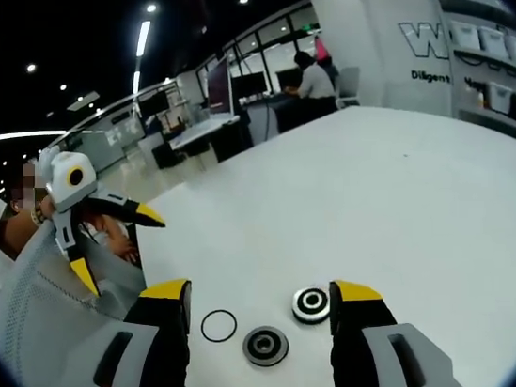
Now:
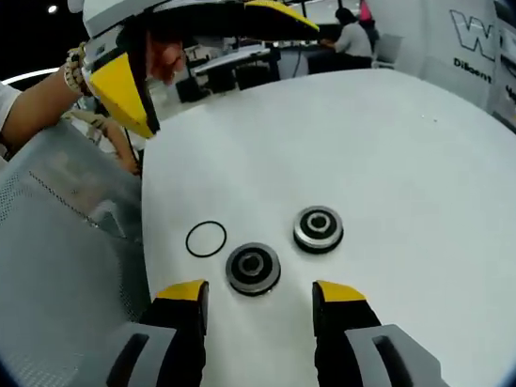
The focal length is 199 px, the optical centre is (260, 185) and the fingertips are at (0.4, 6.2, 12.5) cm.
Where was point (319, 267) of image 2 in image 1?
[318, 335]
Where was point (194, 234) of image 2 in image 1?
[207, 322]
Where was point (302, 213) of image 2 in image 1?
[298, 294]
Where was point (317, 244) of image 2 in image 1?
[313, 317]
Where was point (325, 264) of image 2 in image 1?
[323, 332]
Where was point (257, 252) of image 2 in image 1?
[266, 334]
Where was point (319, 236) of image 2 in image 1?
[314, 311]
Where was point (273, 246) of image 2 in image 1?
[278, 326]
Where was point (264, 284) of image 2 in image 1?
[276, 357]
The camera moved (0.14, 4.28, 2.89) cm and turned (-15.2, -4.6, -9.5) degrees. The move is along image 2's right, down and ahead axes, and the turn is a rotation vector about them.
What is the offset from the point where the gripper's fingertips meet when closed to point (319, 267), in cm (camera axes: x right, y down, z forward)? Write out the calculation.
In image 1: (318, 335)
Lens distortion: too large to triangulate
Estimated depth ≈ 14.8 cm
Right of the camera ≈ 4.8 cm
Down from the camera ≈ 6.7 cm
Offset = (right, down, depth) − fingertips = (4.8, 6.7, 14.8) − (0.4, 6.2, 12.5) = (4.4, 0.5, 2.3) cm
Would the fingertips close on that exact spot? no
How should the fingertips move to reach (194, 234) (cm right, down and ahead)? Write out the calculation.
In image 1: (207, 322)
Lens distortion: too large to triangulate
Estimated depth ≈ 19.3 cm
Right of the camera ≈ -6.9 cm
Down from the camera ≈ 5.0 cm
Offset = (right, down, depth) − fingertips = (-6.9, 5.0, 19.3) − (0.4, 6.2, 12.5) = (-7.3, -1.2, 6.8) cm
Would the fingertips close on that exact spot? no
